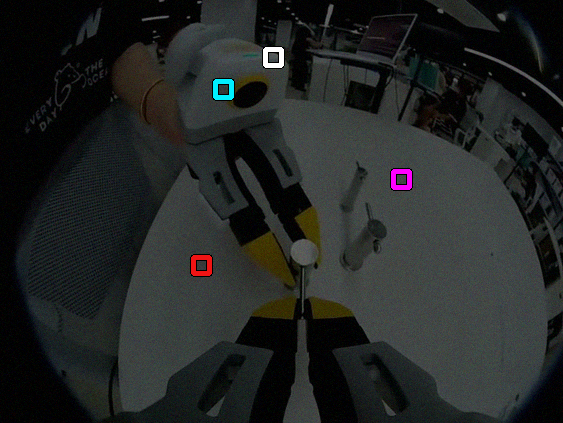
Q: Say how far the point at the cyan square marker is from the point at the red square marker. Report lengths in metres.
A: 0.163 m.
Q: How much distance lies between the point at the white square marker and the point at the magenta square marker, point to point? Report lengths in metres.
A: 0.297 m.
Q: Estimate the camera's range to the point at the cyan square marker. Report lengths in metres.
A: 0.080 m.
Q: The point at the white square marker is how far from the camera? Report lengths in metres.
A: 0.079 m.
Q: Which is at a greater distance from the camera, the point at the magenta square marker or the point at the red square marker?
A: The point at the magenta square marker.
